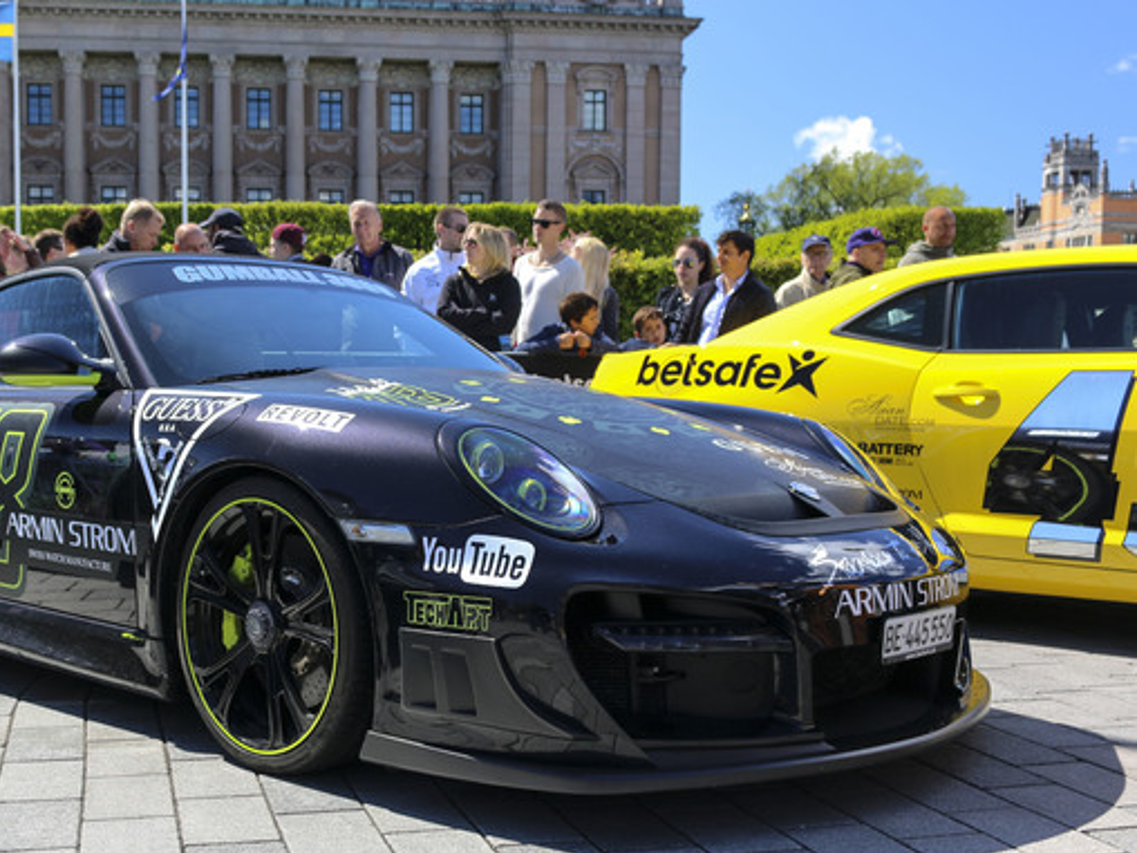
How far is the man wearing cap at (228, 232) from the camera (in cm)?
840.2
